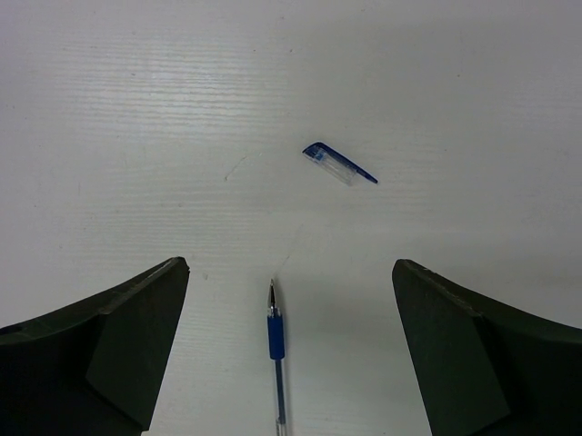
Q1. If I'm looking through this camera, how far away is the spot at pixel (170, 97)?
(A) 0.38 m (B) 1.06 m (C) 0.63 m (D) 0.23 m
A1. (D)

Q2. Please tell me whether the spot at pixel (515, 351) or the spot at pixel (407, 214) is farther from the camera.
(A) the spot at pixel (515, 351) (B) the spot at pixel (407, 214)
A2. (B)

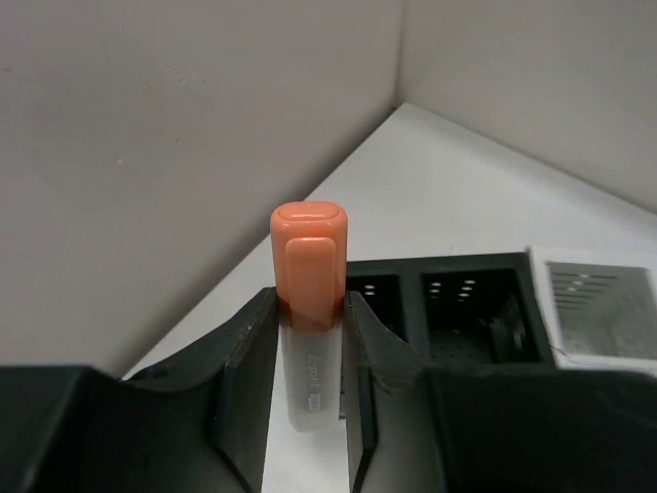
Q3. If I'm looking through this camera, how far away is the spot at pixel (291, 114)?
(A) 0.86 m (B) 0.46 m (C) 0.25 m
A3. (B)

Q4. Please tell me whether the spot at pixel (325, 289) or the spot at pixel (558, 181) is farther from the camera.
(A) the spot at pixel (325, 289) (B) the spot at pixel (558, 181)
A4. (B)

